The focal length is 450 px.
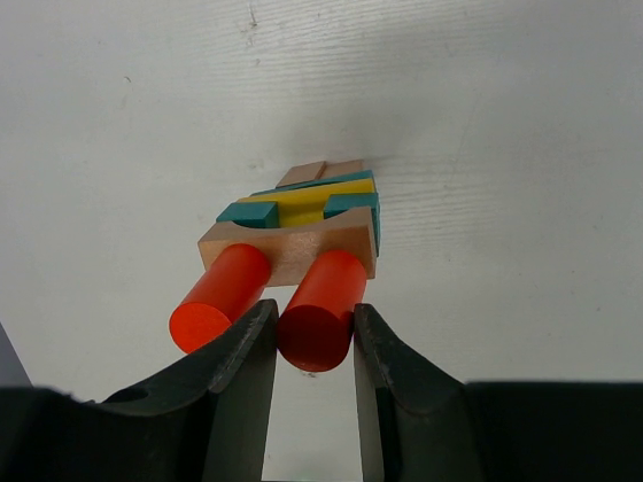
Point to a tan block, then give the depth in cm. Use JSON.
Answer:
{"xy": [293, 251], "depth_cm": 18.9}

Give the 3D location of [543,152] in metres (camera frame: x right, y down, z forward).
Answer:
(0.144, -0.058, 0.288)

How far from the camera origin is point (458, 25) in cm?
26.7

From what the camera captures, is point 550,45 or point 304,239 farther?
point 550,45

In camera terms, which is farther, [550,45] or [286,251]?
[550,45]

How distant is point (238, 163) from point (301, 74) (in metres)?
0.08

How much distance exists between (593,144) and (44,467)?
325 mm

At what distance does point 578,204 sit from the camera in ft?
0.98

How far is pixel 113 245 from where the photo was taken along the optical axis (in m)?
0.36

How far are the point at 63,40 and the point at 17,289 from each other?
221mm

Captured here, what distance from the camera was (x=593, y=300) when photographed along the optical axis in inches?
12.71

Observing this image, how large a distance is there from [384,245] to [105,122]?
21.8cm

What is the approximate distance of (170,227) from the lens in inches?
13.79

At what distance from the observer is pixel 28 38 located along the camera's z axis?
1.010ft

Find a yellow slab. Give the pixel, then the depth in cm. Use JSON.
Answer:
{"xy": [304, 204], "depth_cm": 23.4}

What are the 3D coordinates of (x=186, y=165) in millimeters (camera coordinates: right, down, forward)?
(-97, -54, 328)

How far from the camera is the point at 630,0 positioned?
250mm

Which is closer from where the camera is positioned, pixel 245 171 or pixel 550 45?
pixel 550 45

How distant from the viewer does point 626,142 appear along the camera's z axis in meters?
0.28
